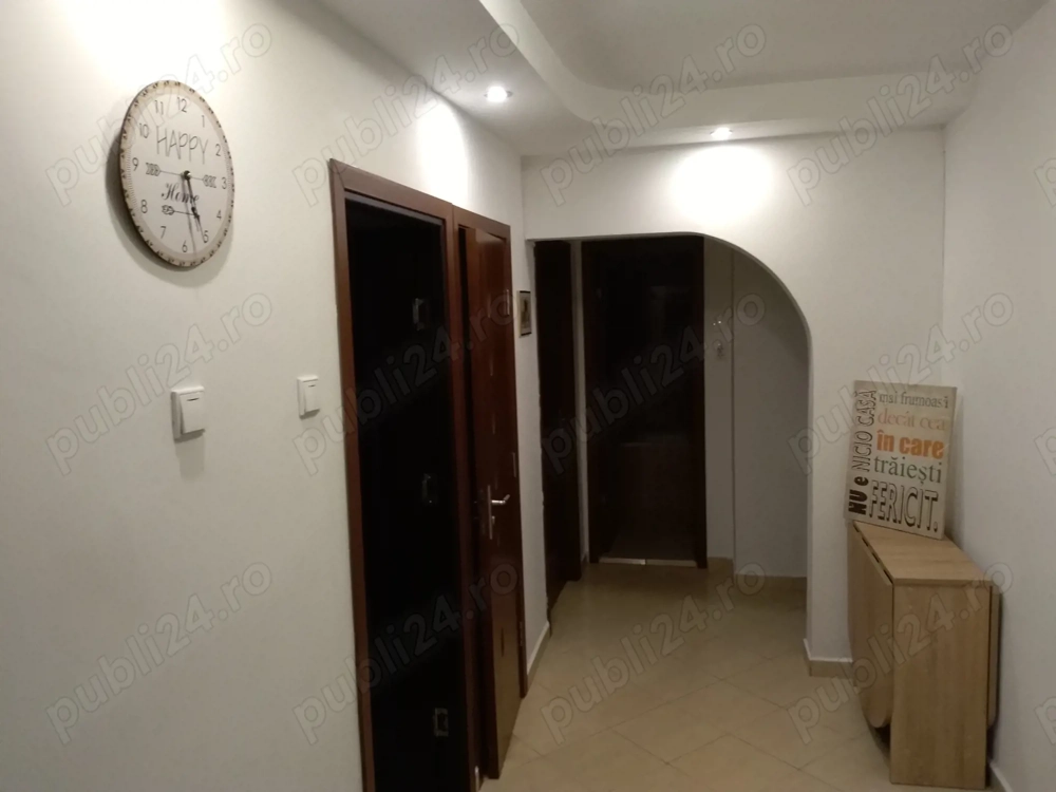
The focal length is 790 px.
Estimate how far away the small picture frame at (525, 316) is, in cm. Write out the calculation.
Opposite edges: (524, 290), (525, 336)
Actual size ≈ 21.2 cm
Size in the image = √((525 − 524)² + (336 − 290)²) = 46 px
Distance = focal length × actual size / size in the image = 790 × 21.2 / 46 = 364.1 cm
